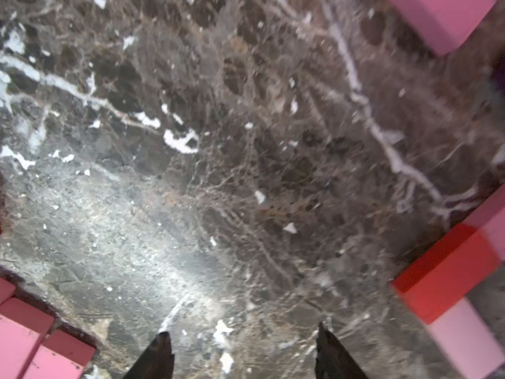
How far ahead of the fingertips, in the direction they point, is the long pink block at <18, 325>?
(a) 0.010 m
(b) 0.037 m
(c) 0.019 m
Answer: (b)
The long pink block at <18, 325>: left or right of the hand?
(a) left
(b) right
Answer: (a)
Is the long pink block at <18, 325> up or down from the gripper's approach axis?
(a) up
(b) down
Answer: (b)
